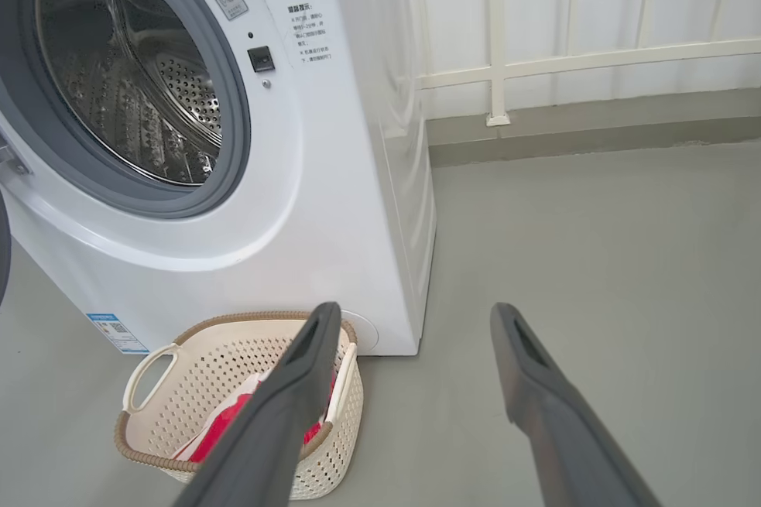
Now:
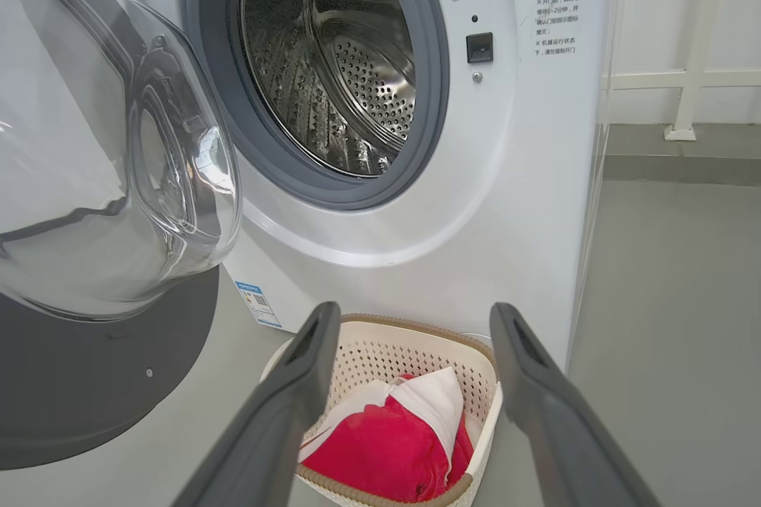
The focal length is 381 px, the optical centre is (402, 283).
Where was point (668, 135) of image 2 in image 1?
[488, 122]
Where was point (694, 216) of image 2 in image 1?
[516, 186]
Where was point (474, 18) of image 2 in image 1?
[250, 35]
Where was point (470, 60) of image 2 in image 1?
[256, 70]
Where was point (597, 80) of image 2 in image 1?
[354, 79]
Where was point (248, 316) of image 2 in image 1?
[108, 348]
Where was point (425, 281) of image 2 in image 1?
[273, 271]
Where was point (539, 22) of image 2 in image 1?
[297, 35]
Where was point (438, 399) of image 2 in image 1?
hidden
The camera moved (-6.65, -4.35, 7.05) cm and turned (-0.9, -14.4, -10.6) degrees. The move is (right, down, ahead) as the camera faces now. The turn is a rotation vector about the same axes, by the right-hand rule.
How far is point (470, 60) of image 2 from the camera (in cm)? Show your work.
Match in image 1: (256, 70)
Lens distortion: small
With the camera's turn undone = (256, 70) rotated by (0.9, 14.4, 10.6) degrees = (396, 59)
Parallax in x = 396 - 470 = -74 px
Pixels from centre = 396 - 402 = -6 px
Depth = (focal length · move right - pixels from centre · move ahead) / parallax = (381 · (-6.65) - (-6) · 7.05) / (-74) = (-2533.65 - (-42.3)) / (-74) = -2491.35 / (-74) = 33.7 cm
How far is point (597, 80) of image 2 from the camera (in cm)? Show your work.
Match in image 1: (354, 79)
Lens distortion: small
With the camera's turn undone = (354, 79) rotated by (0.9, 14.4, 10.6) degrees = (490, 72)
Parallax in x = 490 - 597 = -107 px
Pixels from centre = 490 - 402 = 88 px
Depth = (focal length · move right - pixels from centre · move ahead) / parallax = (381 · (-6.65) - 88 · 7.05) / (-107) = (-2533.65 - 620.4) / (-107) = -3154.05 / (-107) = 29.5 cm
